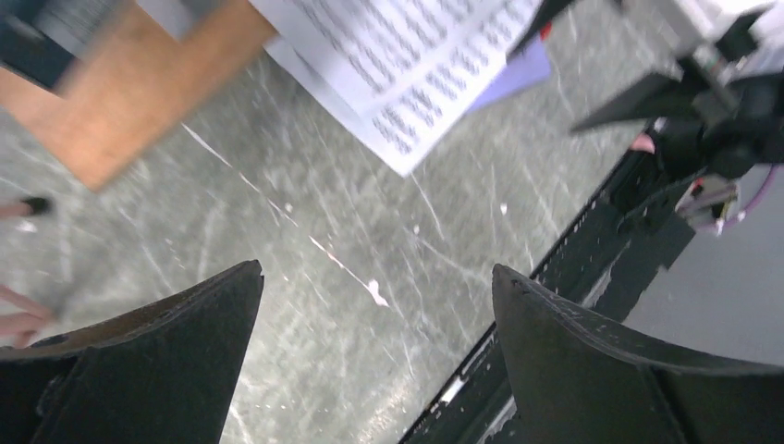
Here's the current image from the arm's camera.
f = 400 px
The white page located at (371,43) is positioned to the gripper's left.
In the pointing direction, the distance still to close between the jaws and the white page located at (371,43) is 365 mm.
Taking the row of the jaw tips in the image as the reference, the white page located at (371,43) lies above it.
